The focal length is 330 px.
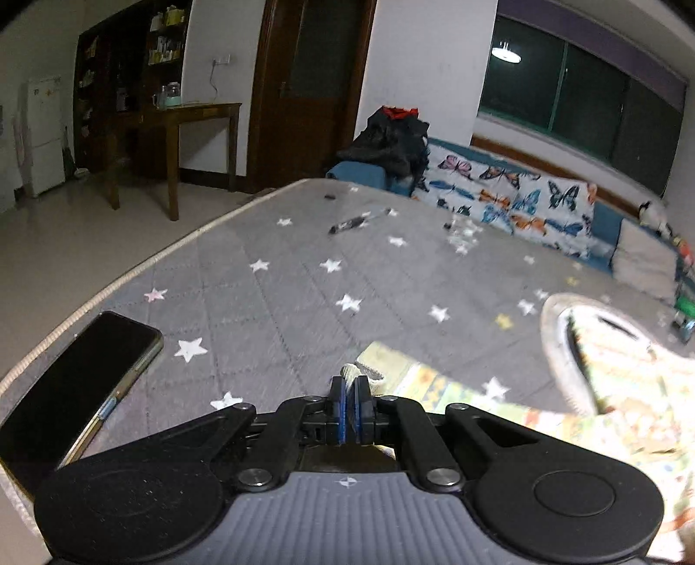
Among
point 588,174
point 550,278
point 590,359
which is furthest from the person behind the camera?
point 588,174

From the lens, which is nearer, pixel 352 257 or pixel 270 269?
pixel 270 269

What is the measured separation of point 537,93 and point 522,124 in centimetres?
34.5

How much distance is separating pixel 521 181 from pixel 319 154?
1427mm

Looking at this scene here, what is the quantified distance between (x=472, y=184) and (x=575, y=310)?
1.539 m

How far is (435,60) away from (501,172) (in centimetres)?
84.6

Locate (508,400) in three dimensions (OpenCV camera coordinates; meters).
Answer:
(0.125, 0.074, 0.225)

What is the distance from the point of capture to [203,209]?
2.104 m

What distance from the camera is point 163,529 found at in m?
0.038

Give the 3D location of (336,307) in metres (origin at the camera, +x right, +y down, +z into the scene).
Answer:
(-0.012, 0.001, 0.290)

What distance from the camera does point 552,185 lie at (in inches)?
61.67

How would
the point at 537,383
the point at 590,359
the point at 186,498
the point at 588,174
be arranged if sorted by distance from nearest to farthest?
the point at 186,498, the point at 537,383, the point at 590,359, the point at 588,174

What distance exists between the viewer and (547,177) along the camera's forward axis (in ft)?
5.149

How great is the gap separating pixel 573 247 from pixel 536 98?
4.732 feet

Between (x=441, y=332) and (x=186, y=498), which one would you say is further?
(x=441, y=332)

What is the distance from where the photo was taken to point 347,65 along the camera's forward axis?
1.797m

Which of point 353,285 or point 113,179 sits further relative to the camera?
point 113,179

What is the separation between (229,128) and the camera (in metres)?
2.188

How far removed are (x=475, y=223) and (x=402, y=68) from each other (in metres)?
1.747

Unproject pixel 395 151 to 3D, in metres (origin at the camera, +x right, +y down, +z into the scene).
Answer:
(0.214, -0.730, 1.391)

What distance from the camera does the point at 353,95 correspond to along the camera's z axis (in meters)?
1.847

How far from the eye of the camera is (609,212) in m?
1.548

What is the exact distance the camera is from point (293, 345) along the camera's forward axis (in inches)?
9.64
